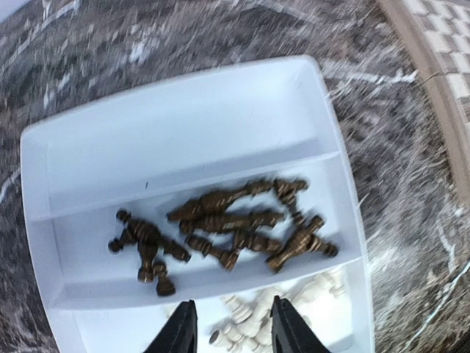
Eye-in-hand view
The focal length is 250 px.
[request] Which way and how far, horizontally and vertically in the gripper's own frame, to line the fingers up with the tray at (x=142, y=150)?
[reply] left 0.077 metres and up 0.024 metres
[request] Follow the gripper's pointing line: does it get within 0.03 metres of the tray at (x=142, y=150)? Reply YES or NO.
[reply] NO
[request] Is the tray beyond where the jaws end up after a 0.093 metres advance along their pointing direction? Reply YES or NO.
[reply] YES
